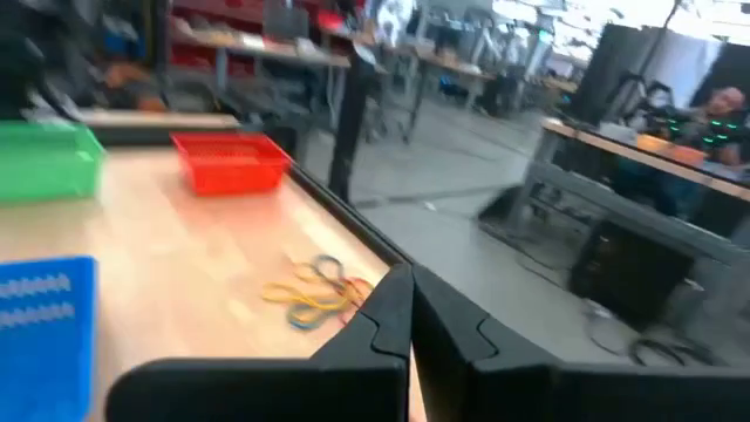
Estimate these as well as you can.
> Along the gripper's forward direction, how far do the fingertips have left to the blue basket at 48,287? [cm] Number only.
14.8
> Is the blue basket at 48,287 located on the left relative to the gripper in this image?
yes
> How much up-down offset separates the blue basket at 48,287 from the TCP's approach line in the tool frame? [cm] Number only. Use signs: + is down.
9.7
